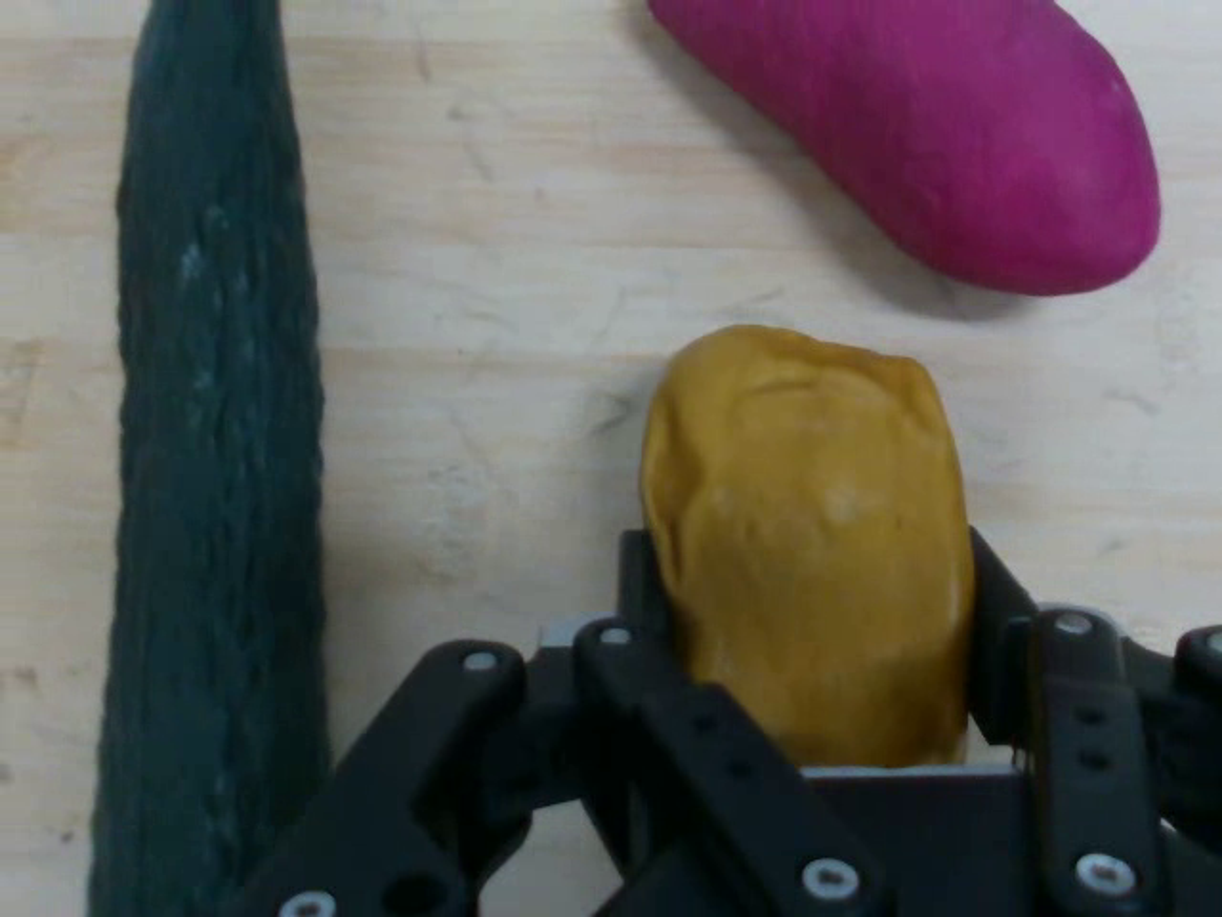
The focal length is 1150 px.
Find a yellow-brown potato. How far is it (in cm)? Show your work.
Location: (804, 486)
Opposite edges: (657, 546), (969, 546)
Size in pixels = 969 - 657 = 312 px
True size ~ 4.5 cm
Depth = focal length * true size / size in pixels = 1150 * 4.5 / 312 = 16.6 cm
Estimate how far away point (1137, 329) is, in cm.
20.8
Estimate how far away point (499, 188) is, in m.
0.22
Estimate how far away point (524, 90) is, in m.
0.22
